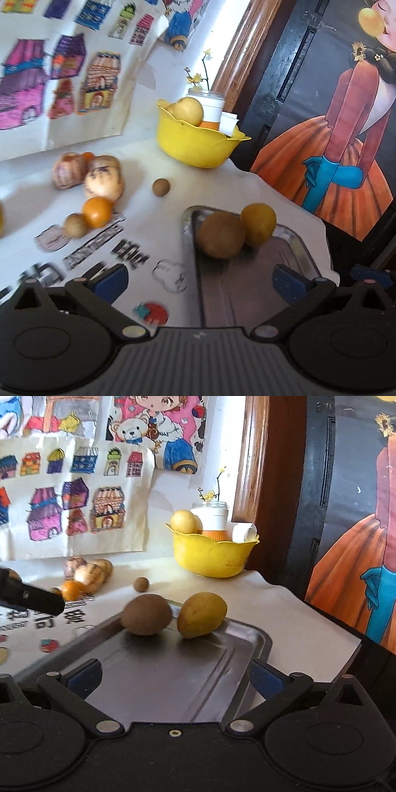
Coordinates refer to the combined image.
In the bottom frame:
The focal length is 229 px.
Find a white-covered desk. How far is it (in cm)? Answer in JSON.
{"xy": [279, 609], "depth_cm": 40.2}
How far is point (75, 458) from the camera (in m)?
0.35
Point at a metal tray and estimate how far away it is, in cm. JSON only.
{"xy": [237, 639], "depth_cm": 29.6}
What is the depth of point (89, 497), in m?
0.42
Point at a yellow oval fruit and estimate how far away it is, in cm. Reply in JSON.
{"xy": [201, 618], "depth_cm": 27.2}
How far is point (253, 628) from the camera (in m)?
0.30
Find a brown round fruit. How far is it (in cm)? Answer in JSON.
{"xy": [147, 614], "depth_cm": 27.5}
